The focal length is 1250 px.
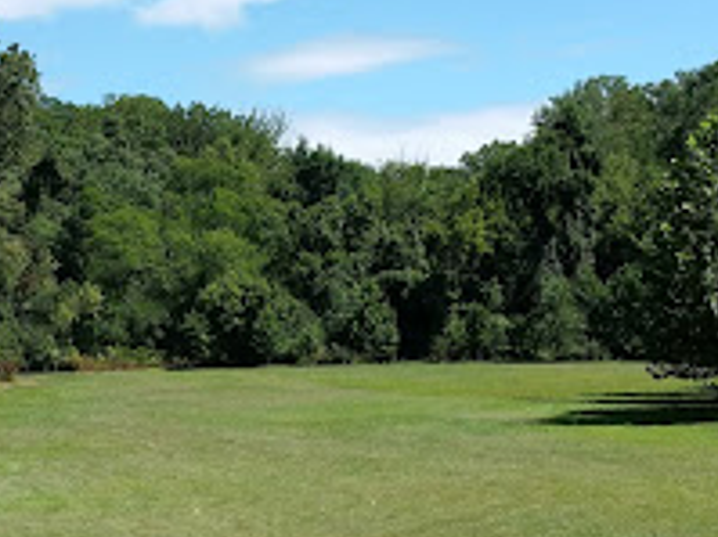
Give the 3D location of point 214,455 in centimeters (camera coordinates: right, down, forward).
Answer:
(-306, 392, 2627)

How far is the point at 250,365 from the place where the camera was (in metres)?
75.1

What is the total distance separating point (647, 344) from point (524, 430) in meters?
5.78

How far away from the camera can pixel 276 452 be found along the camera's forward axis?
27008 millimetres

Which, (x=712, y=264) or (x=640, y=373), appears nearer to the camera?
(x=712, y=264)

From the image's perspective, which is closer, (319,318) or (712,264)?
(712,264)

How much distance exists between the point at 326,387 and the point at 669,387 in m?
13.8

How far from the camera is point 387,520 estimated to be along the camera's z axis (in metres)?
17.2

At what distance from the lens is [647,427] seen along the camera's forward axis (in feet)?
107

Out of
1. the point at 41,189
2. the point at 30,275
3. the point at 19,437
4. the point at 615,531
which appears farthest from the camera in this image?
the point at 41,189

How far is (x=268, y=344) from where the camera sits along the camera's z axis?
74020 millimetres

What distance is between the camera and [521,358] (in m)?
81.0

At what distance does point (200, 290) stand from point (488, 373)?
1892 centimetres

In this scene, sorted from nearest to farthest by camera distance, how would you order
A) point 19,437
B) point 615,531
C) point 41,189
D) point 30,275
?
point 615,531 → point 19,437 → point 30,275 → point 41,189

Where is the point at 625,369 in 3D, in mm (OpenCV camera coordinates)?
(14109, 5350, 69599)

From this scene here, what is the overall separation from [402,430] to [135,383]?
84.9 feet

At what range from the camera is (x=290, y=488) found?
68.6ft

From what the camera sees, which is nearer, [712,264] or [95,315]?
[712,264]

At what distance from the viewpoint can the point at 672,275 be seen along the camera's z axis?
34235 mm

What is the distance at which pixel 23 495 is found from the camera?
1999 cm

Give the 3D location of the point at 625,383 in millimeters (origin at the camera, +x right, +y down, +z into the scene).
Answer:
(11323, 4916, 55896)

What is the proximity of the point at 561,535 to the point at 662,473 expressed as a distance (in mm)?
6918

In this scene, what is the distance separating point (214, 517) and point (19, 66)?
47.6m
